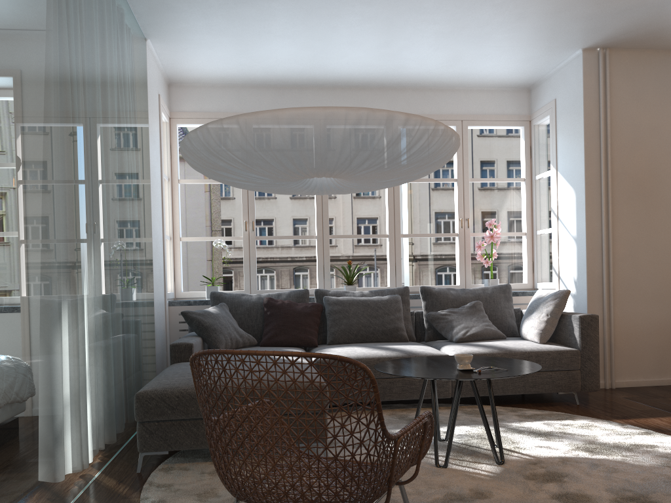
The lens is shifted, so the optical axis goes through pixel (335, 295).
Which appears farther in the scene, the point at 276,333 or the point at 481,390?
the point at 276,333

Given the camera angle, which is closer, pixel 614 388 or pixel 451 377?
pixel 451 377

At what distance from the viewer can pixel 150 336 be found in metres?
4.20

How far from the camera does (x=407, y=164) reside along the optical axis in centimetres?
282

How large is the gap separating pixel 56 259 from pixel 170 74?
3.24 m

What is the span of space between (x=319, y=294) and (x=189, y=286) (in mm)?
58585

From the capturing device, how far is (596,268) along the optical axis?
188 inches

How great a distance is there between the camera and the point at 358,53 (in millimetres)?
4708

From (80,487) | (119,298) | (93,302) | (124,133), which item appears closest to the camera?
(80,487)

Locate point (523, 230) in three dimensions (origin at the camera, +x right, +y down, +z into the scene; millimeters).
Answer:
(10804, -3696, 33349)

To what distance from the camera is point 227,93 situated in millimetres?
5350

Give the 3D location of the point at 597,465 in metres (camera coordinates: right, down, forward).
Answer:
(1.26, 0.82, 2.78)

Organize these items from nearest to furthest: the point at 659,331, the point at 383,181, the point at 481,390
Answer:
the point at 383,181 → the point at 481,390 → the point at 659,331

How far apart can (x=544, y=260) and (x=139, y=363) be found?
28.4 m

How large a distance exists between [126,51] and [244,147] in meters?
1.73

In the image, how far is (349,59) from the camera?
483 cm

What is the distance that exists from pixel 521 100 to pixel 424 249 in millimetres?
50107

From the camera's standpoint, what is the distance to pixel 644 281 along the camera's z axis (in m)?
4.82

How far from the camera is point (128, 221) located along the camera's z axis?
364 cm

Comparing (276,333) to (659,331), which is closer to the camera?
(276,333)

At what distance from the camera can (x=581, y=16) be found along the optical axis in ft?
13.6

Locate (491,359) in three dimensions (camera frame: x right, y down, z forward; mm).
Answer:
(870, 357, 3225)

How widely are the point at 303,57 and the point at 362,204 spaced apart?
180 ft
